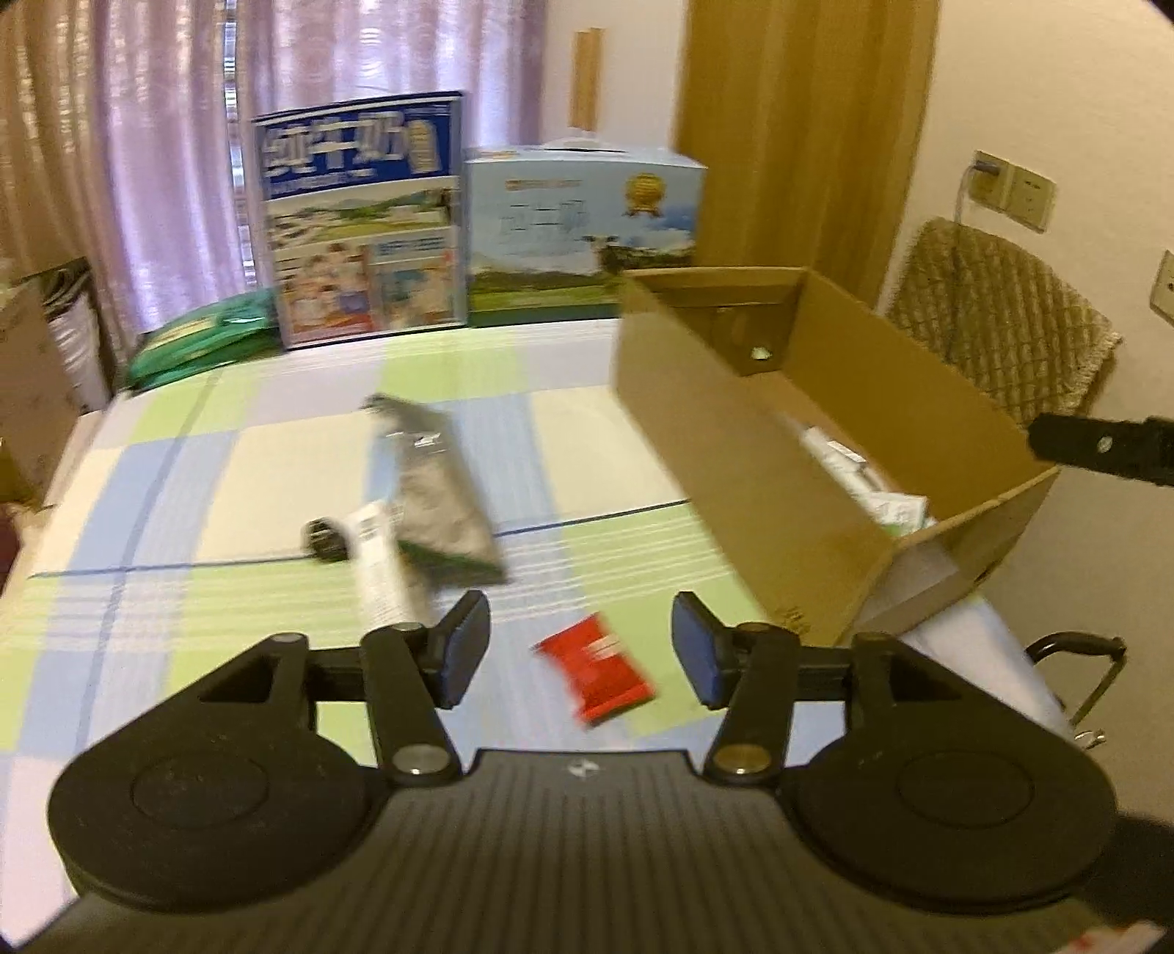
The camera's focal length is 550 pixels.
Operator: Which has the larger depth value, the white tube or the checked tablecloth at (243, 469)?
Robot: checked tablecloth
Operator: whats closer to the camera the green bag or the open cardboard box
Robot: open cardboard box
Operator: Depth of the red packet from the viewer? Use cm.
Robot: 29.6
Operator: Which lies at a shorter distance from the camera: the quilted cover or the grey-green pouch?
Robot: grey-green pouch
